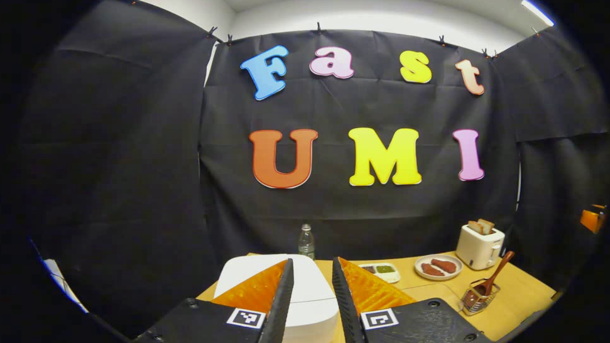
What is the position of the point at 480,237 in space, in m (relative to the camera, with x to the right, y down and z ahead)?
(0.625, 0.278, 0.475)

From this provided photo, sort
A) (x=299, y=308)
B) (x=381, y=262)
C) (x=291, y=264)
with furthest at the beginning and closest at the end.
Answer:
1. (x=381, y=262)
2. (x=299, y=308)
3. (x=291, y=264)

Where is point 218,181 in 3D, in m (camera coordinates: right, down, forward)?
(-0.425, 0.057, 0.913)

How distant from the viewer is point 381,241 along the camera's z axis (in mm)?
829

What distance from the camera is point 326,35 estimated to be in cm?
89.0

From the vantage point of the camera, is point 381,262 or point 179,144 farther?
point 179,144

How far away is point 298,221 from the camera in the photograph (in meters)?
0.888

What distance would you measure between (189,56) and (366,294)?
3.886 ft

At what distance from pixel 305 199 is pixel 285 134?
1.157ft

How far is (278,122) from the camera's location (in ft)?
3.022

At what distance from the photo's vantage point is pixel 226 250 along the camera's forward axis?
0.927 metres

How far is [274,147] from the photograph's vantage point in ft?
3.008

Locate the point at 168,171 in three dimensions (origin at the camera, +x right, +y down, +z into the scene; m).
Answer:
(-0.598, -0.001, 0.728)

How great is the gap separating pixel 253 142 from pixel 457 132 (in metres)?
1.024

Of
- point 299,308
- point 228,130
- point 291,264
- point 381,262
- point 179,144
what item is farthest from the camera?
point 228,130

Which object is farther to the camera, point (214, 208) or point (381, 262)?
point (214, 208)

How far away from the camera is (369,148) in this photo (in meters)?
0.864

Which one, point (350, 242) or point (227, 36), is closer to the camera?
point (350, 242)

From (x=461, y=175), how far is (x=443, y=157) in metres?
0.146

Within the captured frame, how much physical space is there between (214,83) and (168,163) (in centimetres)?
55.5

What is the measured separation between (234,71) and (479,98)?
141.4 centimetres

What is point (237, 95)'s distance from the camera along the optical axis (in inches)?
36.95

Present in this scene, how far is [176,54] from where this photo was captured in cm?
66.3
